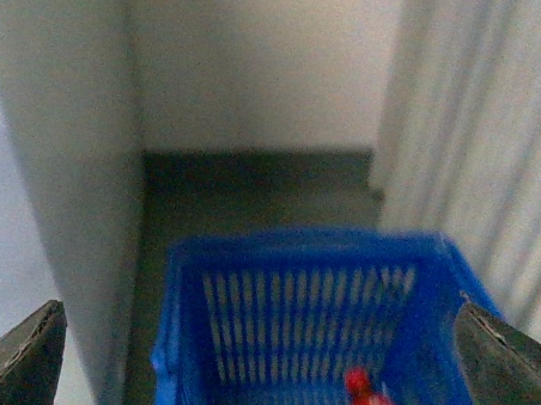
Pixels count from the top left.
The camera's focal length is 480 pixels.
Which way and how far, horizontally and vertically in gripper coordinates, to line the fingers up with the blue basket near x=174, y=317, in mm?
The gripper should go 51 millimetres to the left and 252 millimetres down.
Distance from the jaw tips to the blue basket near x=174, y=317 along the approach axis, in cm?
Close to 27.8 centimetres.
